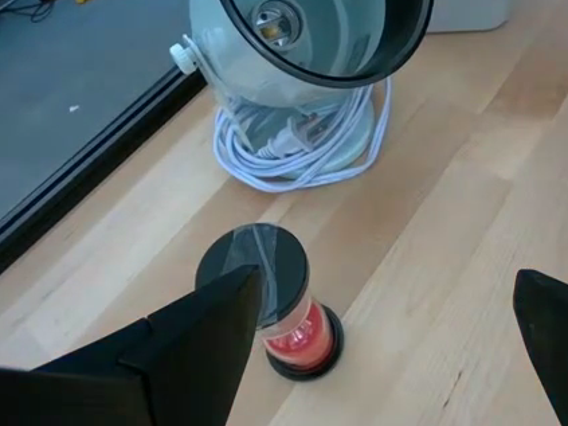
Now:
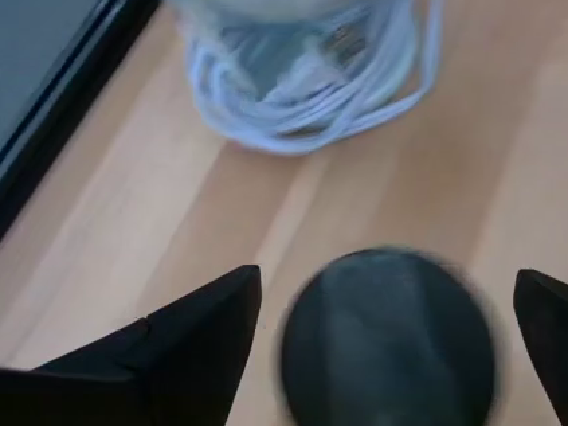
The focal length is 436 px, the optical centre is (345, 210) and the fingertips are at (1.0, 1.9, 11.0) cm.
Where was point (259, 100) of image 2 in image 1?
[253, 153]
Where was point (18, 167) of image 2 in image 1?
[87, 172]
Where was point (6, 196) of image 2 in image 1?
[65, 197]
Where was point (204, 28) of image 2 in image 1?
[226, 103]
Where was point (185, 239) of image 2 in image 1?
[183, 238]
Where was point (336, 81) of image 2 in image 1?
[304, 148]
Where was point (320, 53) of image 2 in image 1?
[296, 129]
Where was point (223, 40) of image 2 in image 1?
[238, 112]
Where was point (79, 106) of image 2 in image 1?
[138, 140]
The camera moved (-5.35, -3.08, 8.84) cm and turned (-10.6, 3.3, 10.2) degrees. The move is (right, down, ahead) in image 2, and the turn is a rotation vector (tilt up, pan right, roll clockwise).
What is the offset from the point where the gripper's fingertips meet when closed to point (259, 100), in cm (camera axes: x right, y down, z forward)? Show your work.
In image 1: (253, 153)
Lens distortion: small
With the camera's turn undone = (253, 153) rotated by (10.6, -3.3, -10.2) degrees = (206, 88)
Disparity in x = 206 - 259 = -53 px
Pixels from centre = 206 - 345 = -139 px
Depth = (focal length * move right - pixels from centre * move ahead) / disparity = (436 * (-5.35) - (-139) * 8.84) / (-53) = (-2332.6 - (-1228.76)) / (-53) = -1103.84 / (-53) = 20.8 cm
Right of the camera = (x - centre x) * depth / focal length = (259 - 345) * 20.8 / 436 = -4.1 cm
Down from the camera = (y - centre y) * depth / focal length = (100 - 210) * 20.8 / 436 = -5.2 cm
Offset = (right, down, depth) - fingertips = (-4.1, -5.2, 20.8) - (1.0, 1.9, 11.0) = (-5.1, -7.1, 9.8) cm
Between the fingers? no
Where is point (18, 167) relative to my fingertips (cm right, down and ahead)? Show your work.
In image 1: (87, 172)
Lens distortion: small
With the camera's turn undone = (87, 172) rotated by (10.6, -3.3, -10.2) degrees = (35, 138)
Disparity in y = 138 - 167 = -29 px
Pixels from centre = 138 - 210 = -72 px
Depth = (focal length * move down - pixels from centre * move ahead) / disparity = (436 * (-3.08) - (-72) * 8.84) / (-29) = (-1342.88 - (-636.48)) / (-29) = -706.4 / (-29) = 24.4 cm
Right of the camera ≈ -18.6 cm
Down from the camera ≈ -2.4 cm
Offset = (right, down, depth) - fingertips = (-18.6, -2.4, 24.4) - (1.0, 1.9, 11.0) = (-19.6, -4.3, 13.4) cm
Between the fingers? no
